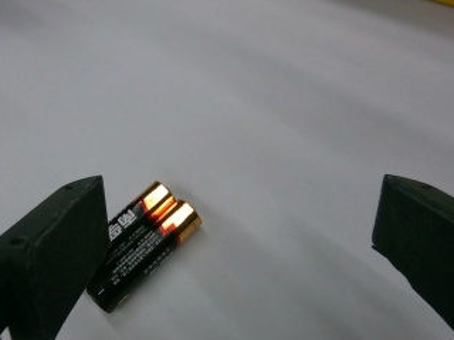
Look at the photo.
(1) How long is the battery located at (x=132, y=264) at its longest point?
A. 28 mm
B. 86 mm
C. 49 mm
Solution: C.
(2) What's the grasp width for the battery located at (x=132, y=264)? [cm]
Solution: 1.4 cm.
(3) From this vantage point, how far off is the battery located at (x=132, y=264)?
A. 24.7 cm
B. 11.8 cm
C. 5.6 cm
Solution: B.
